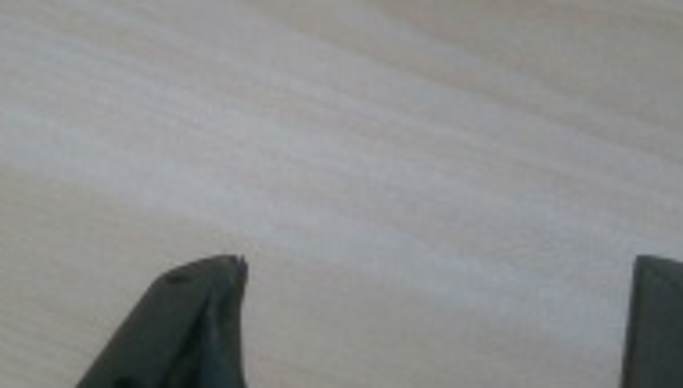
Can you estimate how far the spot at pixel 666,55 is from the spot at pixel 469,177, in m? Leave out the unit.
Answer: 0.049
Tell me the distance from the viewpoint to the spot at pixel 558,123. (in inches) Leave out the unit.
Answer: 6.4
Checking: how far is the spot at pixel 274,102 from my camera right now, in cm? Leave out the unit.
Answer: 17.4
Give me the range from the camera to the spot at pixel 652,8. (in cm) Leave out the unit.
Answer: 16.7
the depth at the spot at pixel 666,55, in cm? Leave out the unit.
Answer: 16.3
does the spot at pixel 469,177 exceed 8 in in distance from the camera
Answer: No
